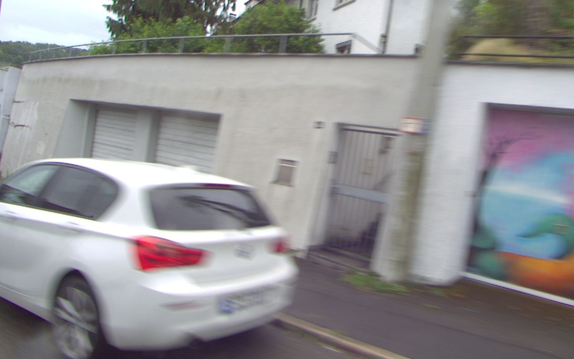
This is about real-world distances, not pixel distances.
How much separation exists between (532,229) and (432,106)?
210cm

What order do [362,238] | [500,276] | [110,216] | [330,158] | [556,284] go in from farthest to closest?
[362,238] → [330,158] → [500,276] → [556,284] → [110,216]

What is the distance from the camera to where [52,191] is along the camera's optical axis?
4031mm

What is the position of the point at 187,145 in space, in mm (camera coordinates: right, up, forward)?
(-2260, 742, 10691)

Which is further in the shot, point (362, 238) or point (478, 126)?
point (362, 238)

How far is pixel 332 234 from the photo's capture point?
304 inches

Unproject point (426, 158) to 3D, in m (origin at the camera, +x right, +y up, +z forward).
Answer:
(1.85, 0.27, 5.82)

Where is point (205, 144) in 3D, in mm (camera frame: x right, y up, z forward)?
(-1778, 736, 10283)

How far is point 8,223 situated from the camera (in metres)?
4.04

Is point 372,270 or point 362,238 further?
point 362,238

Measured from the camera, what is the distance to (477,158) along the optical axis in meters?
6.00

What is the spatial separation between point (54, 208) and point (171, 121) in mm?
7493

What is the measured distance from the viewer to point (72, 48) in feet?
47.2

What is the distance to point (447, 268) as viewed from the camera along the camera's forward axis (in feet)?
19.4

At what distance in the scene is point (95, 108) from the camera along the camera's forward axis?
1351 cm

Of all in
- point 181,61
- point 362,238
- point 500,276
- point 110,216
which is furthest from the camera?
point 181,61

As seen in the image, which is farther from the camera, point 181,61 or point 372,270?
point 181,61

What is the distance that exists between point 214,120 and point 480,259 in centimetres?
624

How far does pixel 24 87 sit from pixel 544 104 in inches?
680

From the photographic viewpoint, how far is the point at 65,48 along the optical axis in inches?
580

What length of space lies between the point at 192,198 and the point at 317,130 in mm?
4275

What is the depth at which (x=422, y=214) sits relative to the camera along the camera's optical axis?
244 inches

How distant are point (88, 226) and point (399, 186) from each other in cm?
436
